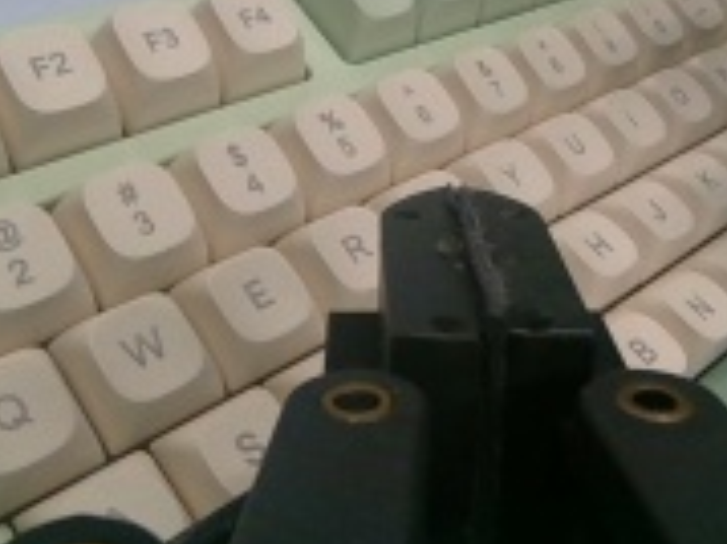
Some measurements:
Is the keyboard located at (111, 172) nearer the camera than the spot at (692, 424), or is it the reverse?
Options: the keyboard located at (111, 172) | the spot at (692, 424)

the spot at (692, 424)

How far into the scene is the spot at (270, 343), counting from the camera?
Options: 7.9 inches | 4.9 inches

4.9 inches

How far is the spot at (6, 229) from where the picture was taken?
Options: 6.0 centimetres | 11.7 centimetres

11.7 centimetres

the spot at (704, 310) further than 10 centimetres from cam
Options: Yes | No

Yes

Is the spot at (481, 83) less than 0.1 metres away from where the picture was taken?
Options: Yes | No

No

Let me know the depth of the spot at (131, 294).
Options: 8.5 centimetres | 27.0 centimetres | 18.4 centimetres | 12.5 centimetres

12.5 centimetres

